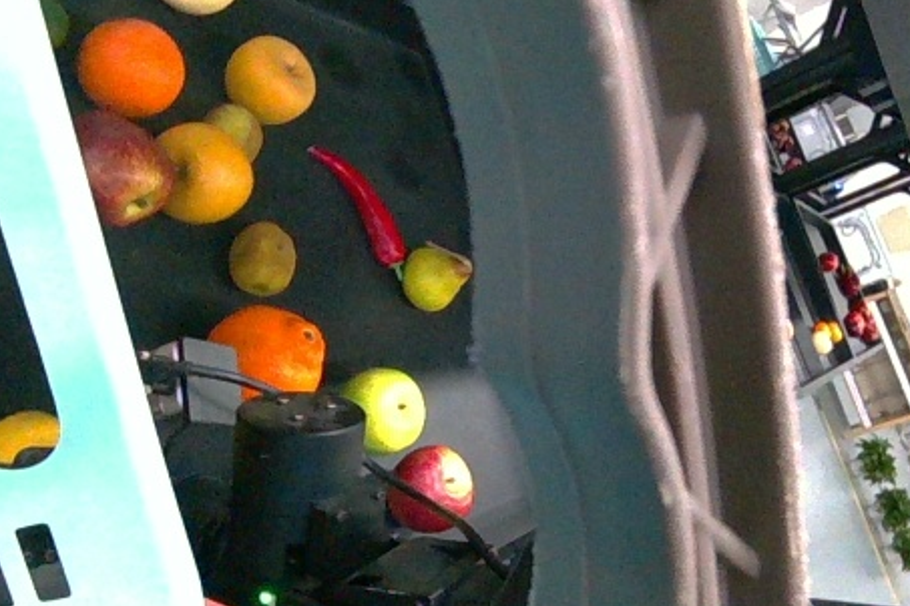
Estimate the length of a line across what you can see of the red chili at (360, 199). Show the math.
Physical size: about 14.0 cm
Opposite edges: (330, 151), (401, 263)
Size in pixels = sqrt((401 - 330)^2 + (263 - 151)^2) = 133 px
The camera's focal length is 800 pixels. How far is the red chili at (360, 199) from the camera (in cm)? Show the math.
Distance from the camera = focal length * physical size / size in pixels = 800 * 14.0 / 133 = 84.2 cm
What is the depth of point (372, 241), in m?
0.867
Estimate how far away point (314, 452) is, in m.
0.347
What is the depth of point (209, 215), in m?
0.643
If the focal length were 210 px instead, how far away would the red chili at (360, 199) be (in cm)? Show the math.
Distance from the camera = focal length * physical size / size in pixels = 210 * 14.0 / 133 = 22.1 cm
